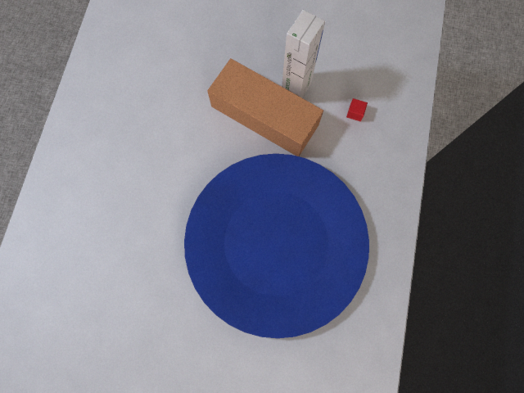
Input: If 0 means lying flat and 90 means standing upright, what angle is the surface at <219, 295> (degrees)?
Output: 14°
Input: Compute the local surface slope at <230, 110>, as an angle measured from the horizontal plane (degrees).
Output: 90°
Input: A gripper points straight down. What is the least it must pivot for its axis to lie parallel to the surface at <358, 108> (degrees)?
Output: 88°
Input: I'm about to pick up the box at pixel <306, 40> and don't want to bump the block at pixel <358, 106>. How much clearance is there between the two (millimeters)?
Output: 69 mm
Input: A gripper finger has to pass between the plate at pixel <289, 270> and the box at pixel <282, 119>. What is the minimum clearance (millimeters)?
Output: 5 mm
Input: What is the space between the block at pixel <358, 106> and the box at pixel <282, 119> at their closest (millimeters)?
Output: 44 mm
